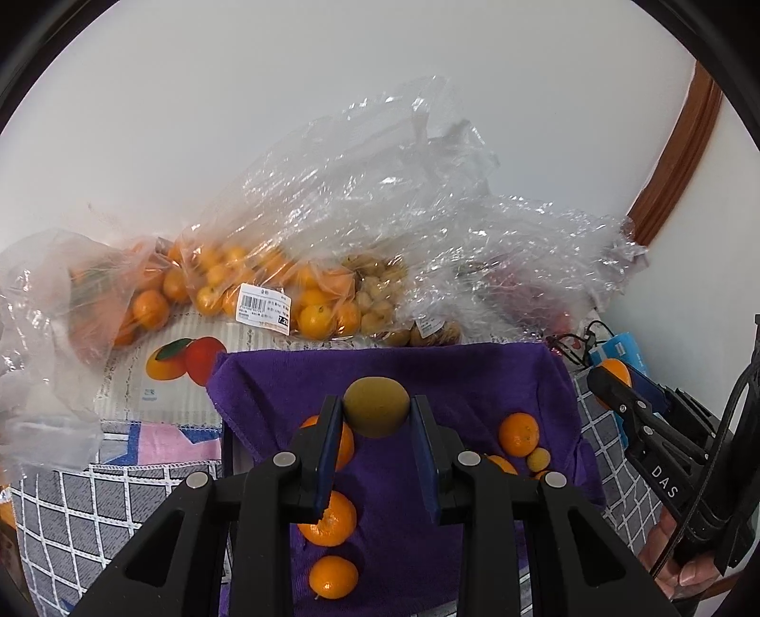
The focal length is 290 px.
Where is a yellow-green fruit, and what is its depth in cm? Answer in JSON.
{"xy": [375, 403], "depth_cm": 11.0}
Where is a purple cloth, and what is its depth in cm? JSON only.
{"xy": [404, 557], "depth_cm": 17.0}
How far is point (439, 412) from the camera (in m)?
0.250
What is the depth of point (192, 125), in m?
0.178
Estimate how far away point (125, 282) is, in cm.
17.8
